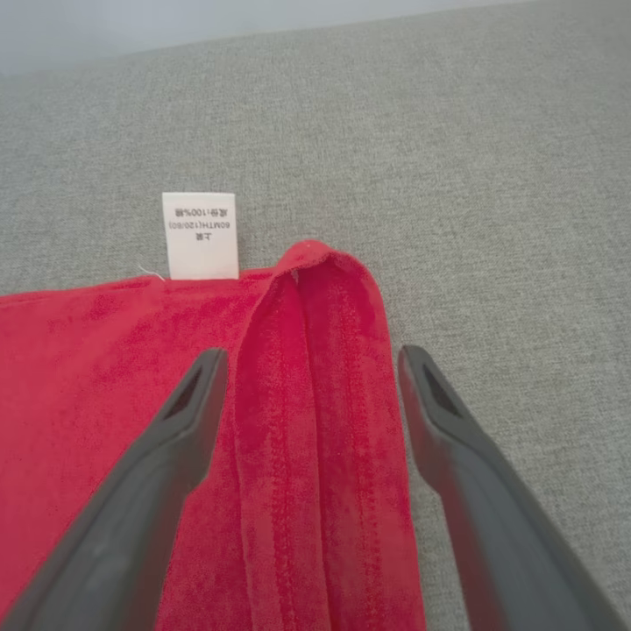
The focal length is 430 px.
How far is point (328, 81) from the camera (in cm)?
23.8
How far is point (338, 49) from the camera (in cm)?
25.5
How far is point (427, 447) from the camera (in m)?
0.085
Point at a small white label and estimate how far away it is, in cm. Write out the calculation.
Pixel: (200, 213)
Edge pixels: (198, 193), (203, 278)
Apparent size = √((203 − 198)² + (278 − 193)²) = 85 px
Actual size ≈ 3.1 cm
Depth = focal length × actual size ÷ apparent size = 430 × 3.1 ÷ 85 = 15.7 cm
